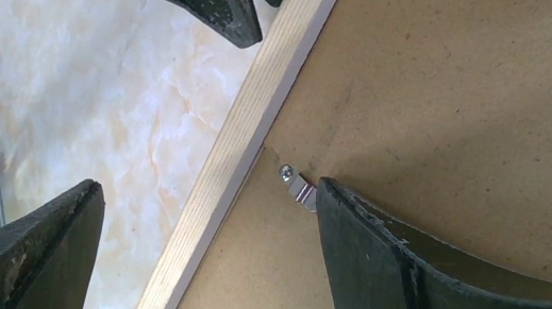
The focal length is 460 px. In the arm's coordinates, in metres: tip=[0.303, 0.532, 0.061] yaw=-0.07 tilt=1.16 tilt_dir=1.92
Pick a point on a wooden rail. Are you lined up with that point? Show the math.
Wooden rail: at (238, 132)
Going straight down, the gripper lands at: (266, 188)
Offset right in the picture ≈ -0.007 m
Offset up in the picture ≈ 0.021 m
Picture right, in the arm's axes = (cos(yaw), sin(yaw)) = (cos(-0.07), sin(-0.07)) = (0.998, -0.070)
Picture up, in the arm's axes = (-sin(yaw), cos(yaw)) = (0.070, 0.998)
Move = offset right × picture right + offset up × picture up = -0.007 × (0.998, -0.070) + 0.021 × (0.070, 0.998) = (-0.006, 0.021) m
Target = tip + move = (0.303, 0.532) + (-0.006, 0.021) = (0.297, 0.553) m
Length of the move = √((-0.006)² + 0.021²) = 0.022 m
Lined up (within 0.02 m)? 0.022 ≥ 0.02, so no
